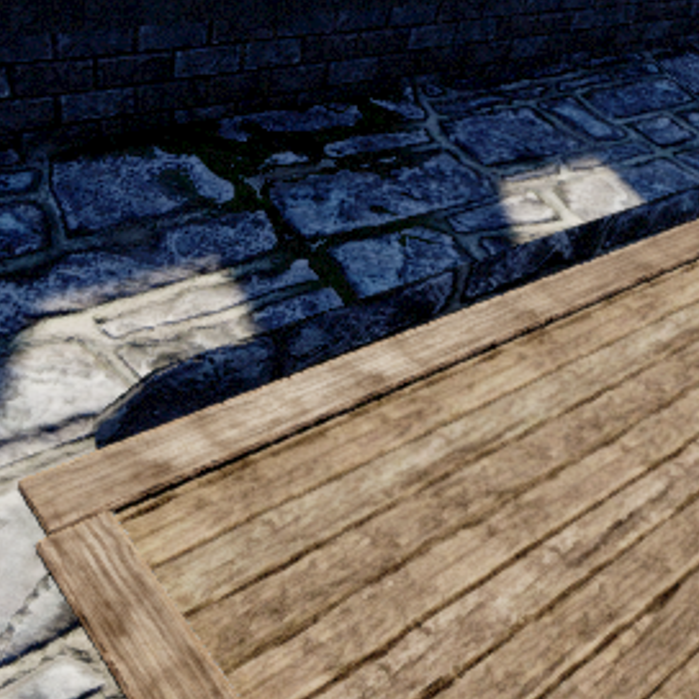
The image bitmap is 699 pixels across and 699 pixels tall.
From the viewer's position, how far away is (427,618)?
2387 millimetres

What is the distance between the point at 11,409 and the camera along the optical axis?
269 cm

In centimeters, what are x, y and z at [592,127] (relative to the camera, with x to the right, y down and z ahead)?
(154, -138, 520)

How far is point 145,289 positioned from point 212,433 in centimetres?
80

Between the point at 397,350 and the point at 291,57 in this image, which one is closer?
the point at 397,350

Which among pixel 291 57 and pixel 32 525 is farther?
pixel 291 57

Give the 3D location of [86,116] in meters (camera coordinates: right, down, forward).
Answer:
(-1.18, -1.03, 3.90)

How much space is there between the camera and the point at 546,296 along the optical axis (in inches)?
144

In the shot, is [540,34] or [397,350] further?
[540,34]

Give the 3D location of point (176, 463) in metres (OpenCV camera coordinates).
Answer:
(-0.54, 0.37, 2.60)

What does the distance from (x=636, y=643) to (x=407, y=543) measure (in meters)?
0.77

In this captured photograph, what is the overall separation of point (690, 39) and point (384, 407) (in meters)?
5.34

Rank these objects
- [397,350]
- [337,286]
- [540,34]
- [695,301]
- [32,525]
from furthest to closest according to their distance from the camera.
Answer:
[540,34] → [695,301] → [337,286] → [397,350] → [32,525]

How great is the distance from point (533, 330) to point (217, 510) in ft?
5.39

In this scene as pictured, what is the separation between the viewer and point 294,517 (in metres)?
2.57

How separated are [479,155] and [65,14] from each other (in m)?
2.17

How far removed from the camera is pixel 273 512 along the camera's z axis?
2.57 metres

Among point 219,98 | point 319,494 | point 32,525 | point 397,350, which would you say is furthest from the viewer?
point 219,98

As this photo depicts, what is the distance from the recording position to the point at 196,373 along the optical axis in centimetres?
310

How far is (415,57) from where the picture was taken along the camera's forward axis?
16.2 ft

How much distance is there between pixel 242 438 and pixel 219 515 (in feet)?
0.98

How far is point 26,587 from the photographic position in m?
2.24

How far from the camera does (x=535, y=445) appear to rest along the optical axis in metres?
3.00
